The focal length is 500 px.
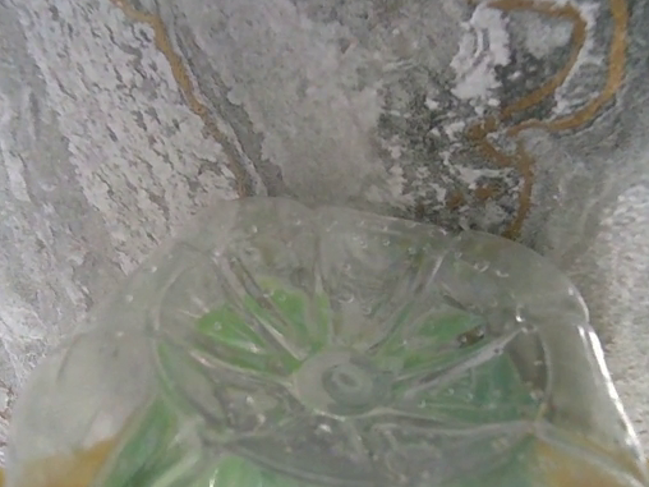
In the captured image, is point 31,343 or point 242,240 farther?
point 31,343

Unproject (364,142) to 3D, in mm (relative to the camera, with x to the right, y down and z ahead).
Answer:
(6, -15, 77)

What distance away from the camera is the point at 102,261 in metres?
0.108

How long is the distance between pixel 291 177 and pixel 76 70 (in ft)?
0.144

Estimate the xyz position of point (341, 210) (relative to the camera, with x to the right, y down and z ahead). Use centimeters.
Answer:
(0.3, -0.5, 8.3)

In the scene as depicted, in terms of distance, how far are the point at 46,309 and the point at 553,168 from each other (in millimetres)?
118

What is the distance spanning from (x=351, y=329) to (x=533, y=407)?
29 mm

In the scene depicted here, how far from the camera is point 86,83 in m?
0.088

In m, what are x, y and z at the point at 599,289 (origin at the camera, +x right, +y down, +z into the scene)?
(0.041, 0.007, 0.075)

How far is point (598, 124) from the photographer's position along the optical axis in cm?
6.5

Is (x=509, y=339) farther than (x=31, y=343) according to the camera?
No

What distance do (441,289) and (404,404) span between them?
0.060ft

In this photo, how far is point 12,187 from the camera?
10.7 centimetres

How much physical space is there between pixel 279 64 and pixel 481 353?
0.053m

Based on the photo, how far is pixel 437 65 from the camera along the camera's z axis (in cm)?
6.9

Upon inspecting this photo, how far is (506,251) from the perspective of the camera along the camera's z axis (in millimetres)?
76

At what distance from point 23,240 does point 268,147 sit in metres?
0.071

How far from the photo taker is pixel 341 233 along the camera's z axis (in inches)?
3.15

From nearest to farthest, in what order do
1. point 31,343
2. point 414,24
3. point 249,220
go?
point 414,24
point 249,220
point 31,343

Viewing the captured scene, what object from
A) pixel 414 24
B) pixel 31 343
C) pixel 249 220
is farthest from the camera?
pixel 31 343

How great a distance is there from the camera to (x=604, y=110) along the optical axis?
0.212ft

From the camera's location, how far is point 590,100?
0.065m

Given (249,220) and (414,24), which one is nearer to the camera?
(414,24)
